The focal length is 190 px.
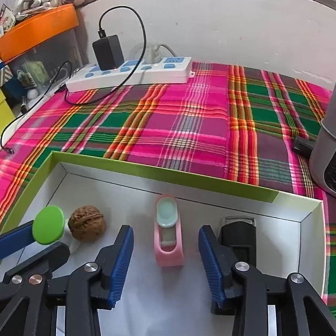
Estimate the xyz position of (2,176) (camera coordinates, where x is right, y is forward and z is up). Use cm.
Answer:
(-25.8, 21.3, -0.6)

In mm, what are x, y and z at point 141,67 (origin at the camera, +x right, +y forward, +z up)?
(-45, 301, 177)

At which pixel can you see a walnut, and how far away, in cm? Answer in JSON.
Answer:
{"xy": [87, 222], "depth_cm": 12.7}

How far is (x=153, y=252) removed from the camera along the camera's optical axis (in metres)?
0.129

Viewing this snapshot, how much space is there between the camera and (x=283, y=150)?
0.586 feet

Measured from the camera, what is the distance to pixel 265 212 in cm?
12.9

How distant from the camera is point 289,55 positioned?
0.297m

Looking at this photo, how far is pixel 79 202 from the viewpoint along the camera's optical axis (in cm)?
16.4

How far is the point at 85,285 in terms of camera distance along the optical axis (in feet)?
0.200

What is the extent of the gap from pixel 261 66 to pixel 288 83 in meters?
0.095

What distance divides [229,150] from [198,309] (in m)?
0.146

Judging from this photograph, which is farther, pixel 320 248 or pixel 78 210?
pixel 78 210

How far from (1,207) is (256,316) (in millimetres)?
282

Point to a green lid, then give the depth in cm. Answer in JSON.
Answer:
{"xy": [48, 225], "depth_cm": 11.8}

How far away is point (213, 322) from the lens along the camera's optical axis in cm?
9.1

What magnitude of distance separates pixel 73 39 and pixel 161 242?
0.562 metres

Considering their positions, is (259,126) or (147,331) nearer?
(147,331)

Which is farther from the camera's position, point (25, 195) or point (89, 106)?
point (89, 106)

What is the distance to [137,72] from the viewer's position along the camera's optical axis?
0.966 feet

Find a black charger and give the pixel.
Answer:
(131, 70)
